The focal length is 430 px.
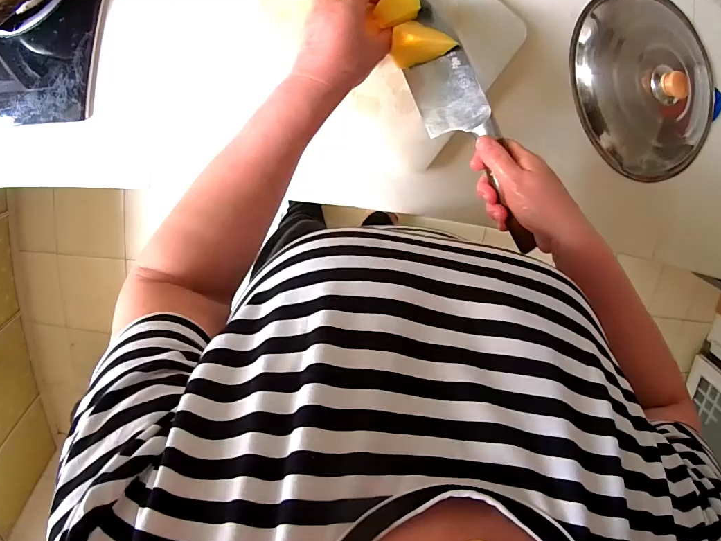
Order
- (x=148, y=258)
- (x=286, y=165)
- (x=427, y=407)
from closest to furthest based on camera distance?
(x=427, y=407)
(x=148, y=258)
(x=286, y=165)

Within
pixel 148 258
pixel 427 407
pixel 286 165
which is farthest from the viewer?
pixel 286 165

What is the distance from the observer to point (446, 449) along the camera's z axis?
17.7 centimetres

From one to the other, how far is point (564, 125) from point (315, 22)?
1.281 ft

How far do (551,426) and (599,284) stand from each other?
0.656 feet

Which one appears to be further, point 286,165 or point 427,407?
point 286,165

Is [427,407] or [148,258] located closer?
[427,407]

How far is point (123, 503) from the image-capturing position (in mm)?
142

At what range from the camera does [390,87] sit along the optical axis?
0.487m

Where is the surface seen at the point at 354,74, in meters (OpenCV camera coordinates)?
(-0.005, -0.161, 0.322)

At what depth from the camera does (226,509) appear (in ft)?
0.460

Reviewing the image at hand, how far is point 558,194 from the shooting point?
0.336 meters

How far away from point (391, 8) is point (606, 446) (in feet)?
1.261

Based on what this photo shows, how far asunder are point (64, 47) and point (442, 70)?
1.602ft

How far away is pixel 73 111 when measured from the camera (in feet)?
1.463

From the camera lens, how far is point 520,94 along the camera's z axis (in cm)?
51.1

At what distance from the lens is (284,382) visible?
0.599 ft

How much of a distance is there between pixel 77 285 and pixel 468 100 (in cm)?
145.4

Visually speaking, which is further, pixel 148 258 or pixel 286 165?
pixel 286 165

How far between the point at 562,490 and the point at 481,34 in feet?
1.693

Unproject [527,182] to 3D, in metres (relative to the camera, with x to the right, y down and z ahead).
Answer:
(0.143, -0.078, 0.342)

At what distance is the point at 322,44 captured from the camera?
0.315 metres

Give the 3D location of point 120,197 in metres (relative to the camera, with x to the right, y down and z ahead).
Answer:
(-0.773, -0.249, 1.203)
